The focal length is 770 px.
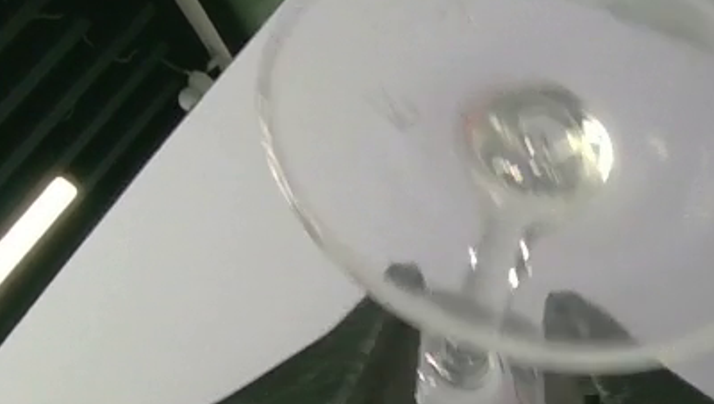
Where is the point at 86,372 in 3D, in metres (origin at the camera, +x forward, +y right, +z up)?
(0.778, -0.249, -0.161)

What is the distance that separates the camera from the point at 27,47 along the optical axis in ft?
5.478

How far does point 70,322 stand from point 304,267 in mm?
230

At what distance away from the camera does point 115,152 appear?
193.8 cm

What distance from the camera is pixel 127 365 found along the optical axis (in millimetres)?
774

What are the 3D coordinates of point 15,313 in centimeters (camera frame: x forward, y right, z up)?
(196.1, -78.3, -26.2)

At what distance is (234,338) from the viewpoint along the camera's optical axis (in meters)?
0.764

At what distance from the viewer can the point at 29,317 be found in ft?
2.662

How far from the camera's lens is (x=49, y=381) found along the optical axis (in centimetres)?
78.2

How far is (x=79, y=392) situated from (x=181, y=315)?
0.113 m

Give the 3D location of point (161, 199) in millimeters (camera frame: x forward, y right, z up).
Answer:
(834, -194, 2)

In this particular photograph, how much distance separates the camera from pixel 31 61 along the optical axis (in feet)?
5.516

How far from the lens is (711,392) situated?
66.8 centimetres

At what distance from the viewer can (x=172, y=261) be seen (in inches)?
31.69

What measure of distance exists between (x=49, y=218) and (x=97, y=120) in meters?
0.254
